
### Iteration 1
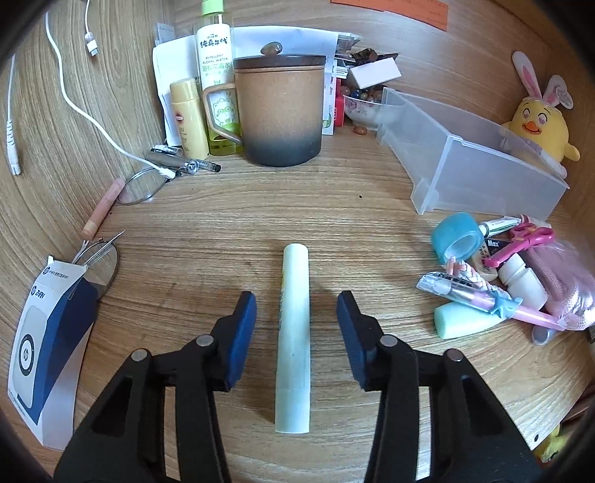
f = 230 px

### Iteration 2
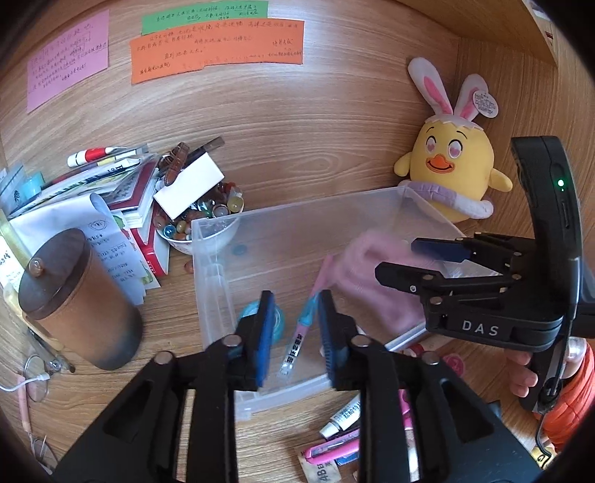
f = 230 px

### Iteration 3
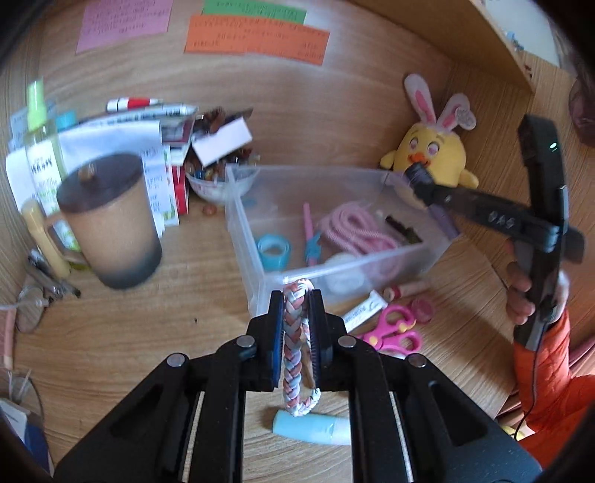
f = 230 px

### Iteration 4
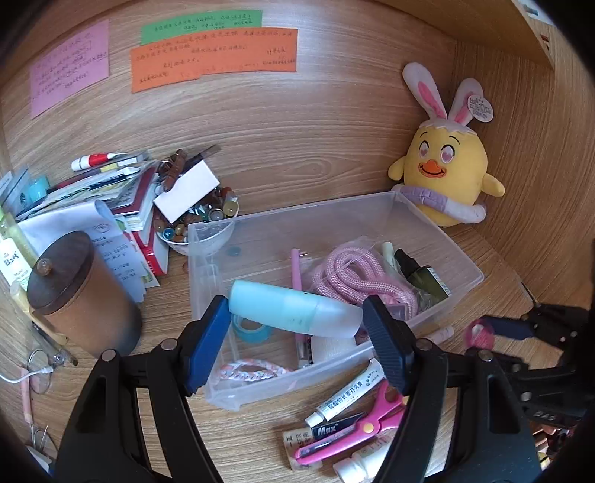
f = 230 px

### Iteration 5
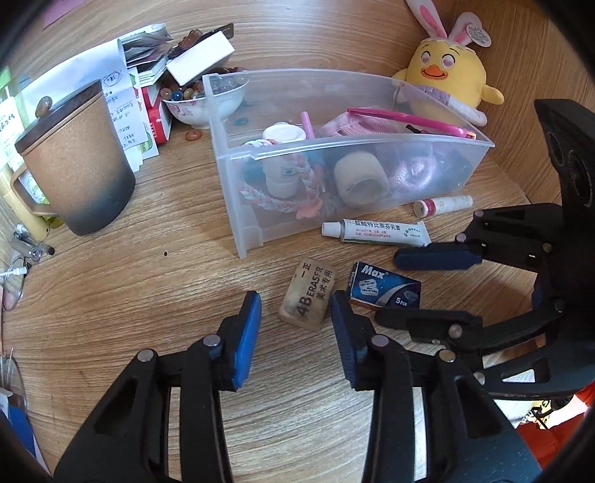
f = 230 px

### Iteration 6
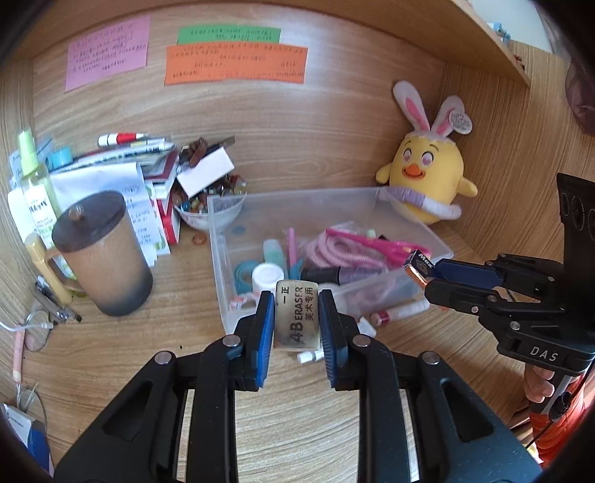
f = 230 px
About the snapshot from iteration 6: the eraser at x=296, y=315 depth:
12 centimeters
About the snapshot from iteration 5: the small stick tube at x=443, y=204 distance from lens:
17 centimeters
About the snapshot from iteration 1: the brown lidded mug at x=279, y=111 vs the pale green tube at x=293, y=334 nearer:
the pale green tube
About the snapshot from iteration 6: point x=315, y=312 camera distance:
12 centimeters
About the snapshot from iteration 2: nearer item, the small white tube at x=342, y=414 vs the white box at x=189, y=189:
the small white tube
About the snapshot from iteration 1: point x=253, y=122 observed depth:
19 centimeters
